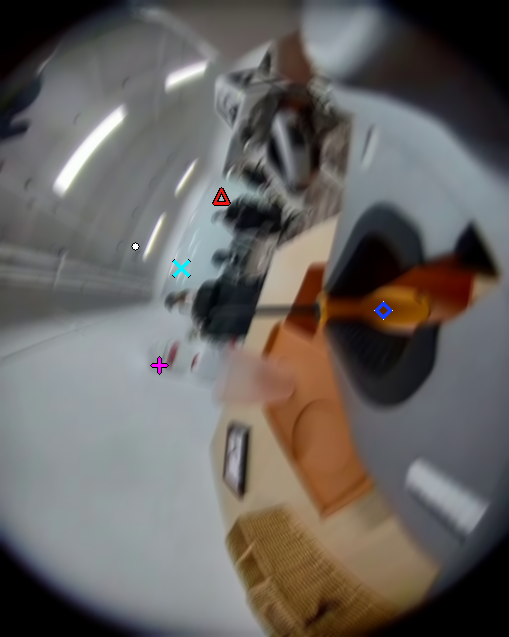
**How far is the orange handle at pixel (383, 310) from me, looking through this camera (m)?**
0.10

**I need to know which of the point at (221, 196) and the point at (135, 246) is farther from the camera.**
point at (221, 196)

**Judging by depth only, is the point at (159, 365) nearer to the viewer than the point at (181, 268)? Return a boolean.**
true

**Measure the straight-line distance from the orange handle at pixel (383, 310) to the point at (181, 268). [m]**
4.98

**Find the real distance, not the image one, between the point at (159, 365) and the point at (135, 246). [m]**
3.58

